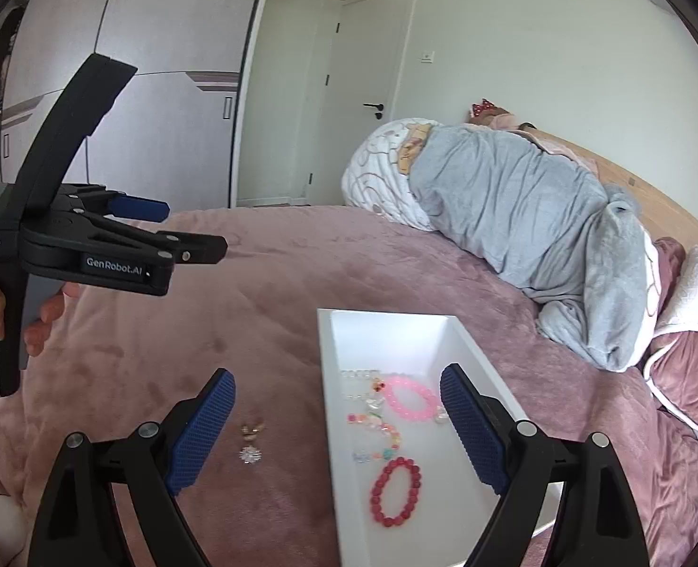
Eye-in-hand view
Depth to the point at (188, 205), please. Give it in m. Roughly is fine. Reply in plain English.
Around 1.6 metres.

How far from the camera would you say the point at (150, 124) is? Give it in m. Roughly is fine. Reply in plain English.
Depth: 1.2 metres.

depth of the point at (200, 188)
Give it in m. Roughly is fine. Reply in plain English.
The camera is 1.6 metres from the point at (200, 188).

Which lies at a shorter distance from the camera: the point at (244, 248) or the point at (336, 189)? Reply in plain English.
I'd say the point at (244, 248).

Say the depth of the point at (425, 96). Give it in m. Roughly is fine. Reply in plain English.
1.5 metres from the camera.

What's the depth of the point at (453, 55) in this frame? Give it in m. Roughly is fine. Reply in plain English.
Looks like 1.2 metres.

